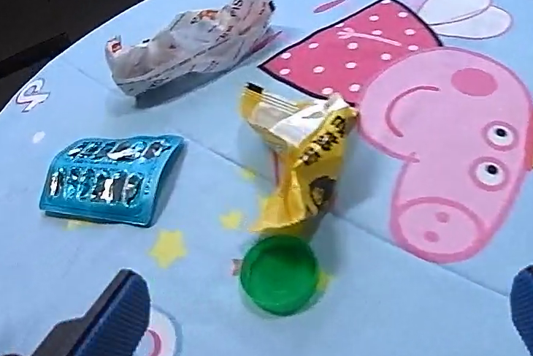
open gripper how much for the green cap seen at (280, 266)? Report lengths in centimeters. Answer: 3.7 centimeters
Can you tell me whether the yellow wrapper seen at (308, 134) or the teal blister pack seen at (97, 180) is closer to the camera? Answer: the yellow wrapper
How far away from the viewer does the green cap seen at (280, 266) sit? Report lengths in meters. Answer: 0.209 meters
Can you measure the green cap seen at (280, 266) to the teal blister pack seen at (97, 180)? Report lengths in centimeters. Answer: 13.5 centimeters
